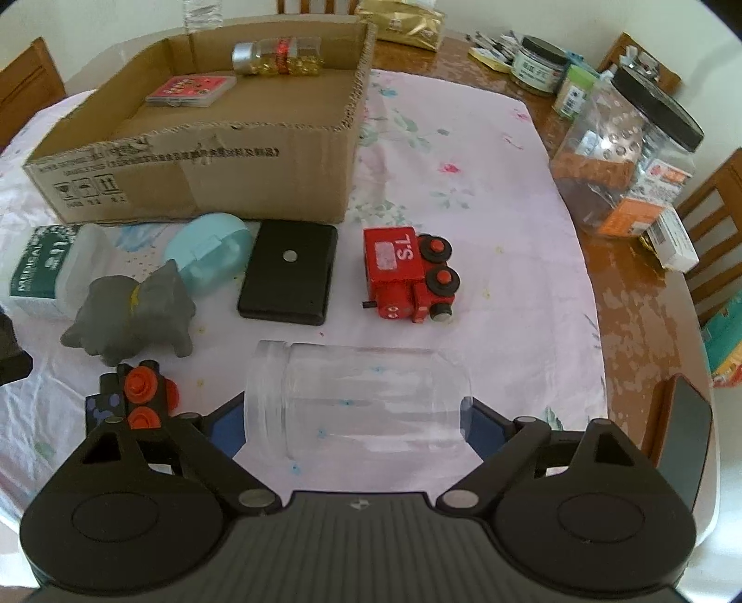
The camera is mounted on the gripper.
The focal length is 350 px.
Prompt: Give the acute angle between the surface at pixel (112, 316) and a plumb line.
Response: 80 deg

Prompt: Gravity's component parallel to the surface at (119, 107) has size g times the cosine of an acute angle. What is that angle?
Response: 2 deg

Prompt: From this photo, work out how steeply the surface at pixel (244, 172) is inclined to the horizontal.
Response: 89 deg

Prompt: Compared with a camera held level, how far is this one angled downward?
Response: 61 deg

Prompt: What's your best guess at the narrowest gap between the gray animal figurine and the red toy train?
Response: 9.3 centimeters

